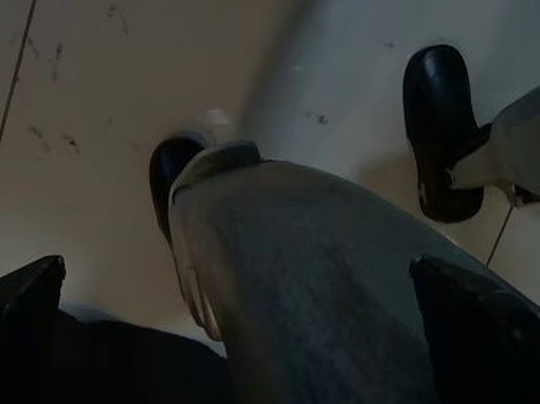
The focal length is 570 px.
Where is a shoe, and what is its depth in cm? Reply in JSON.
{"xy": [442, 131], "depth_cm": 58.8}
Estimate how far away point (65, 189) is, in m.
0.61
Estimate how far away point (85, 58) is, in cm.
57.9
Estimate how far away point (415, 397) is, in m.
0.11
